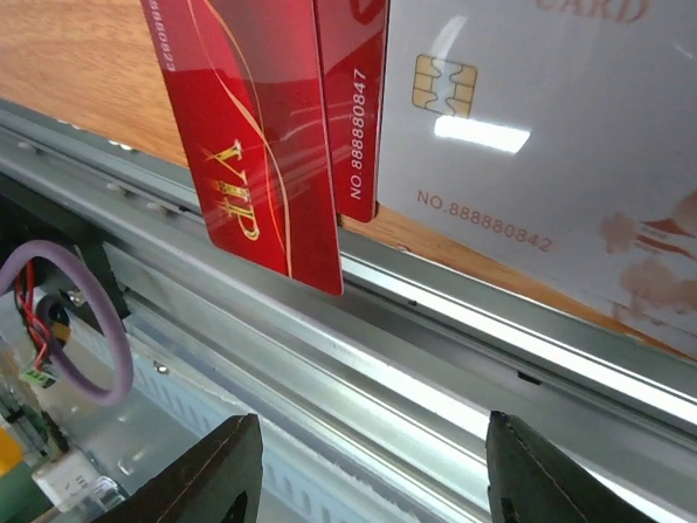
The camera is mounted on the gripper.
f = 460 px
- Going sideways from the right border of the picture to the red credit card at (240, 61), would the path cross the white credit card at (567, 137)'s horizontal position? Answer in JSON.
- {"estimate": "yes"}
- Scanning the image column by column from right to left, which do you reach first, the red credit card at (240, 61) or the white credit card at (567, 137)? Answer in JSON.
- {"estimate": "the white credit card"}
